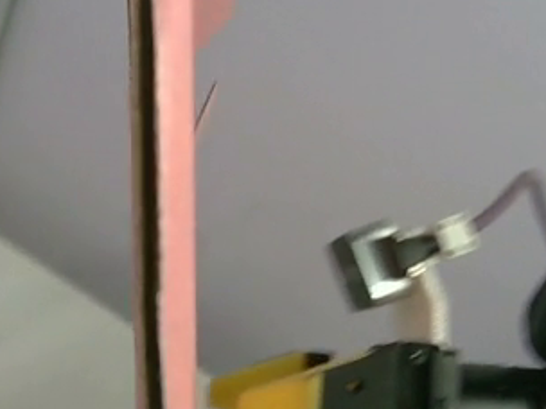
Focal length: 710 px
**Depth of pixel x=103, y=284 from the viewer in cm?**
81.0

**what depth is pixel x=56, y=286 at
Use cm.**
75.7

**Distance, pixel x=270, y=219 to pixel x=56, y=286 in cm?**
24.7

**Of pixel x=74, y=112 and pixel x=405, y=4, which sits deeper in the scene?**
pixel x=74, y=112

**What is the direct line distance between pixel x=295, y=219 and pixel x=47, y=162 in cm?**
29.5

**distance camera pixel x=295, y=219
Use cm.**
74.4

